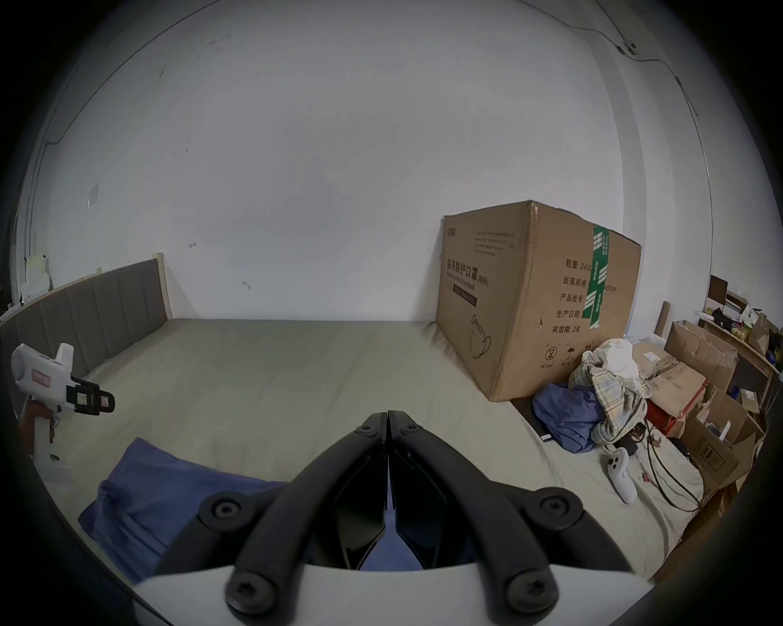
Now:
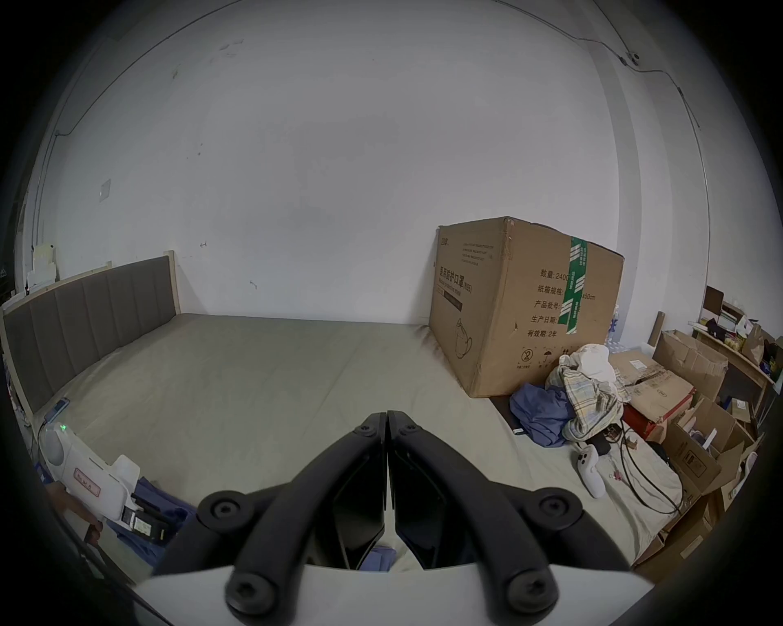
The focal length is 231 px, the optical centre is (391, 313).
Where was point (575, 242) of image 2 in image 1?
[598, 230]
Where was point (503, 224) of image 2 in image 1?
[527, 209]
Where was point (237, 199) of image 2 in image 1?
[227, 194]
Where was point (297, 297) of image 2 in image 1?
[294, 297]
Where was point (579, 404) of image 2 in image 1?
[609, 406]
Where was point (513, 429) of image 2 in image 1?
[540, 436]
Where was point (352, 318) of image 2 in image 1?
[353, 317]
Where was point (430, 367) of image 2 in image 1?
[443, 369]
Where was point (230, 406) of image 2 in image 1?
[223, 424]
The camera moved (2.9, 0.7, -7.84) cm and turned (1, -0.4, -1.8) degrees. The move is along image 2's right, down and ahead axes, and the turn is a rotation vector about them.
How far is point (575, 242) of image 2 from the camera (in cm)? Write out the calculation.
In image 1: (598, 230)
Lens distortion: too large to triangulate
Depth ≈ 49.1 cm
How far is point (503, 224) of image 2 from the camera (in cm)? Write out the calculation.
In image 1: (527, 209)
Lens distortion: too large to triangulate
Depth ≈ 48.3 cm
